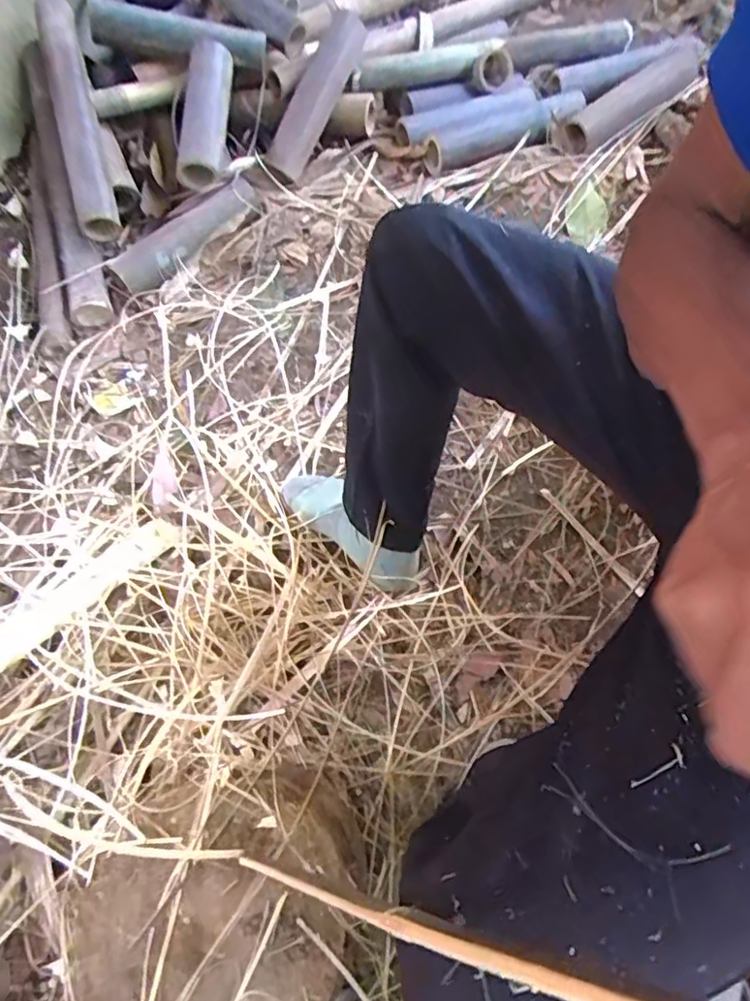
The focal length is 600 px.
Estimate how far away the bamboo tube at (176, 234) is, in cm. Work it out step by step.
Endpoints: (121, 283), (251, 186)
Real span ≈ 31.3 cm
Span in the image = √((251 − 121)² + (283 − 186)²) = 162 px
Depth = focal length × real span ÷ span in the image = 600 × 31.3 ÷ 162 = 115.9 cm
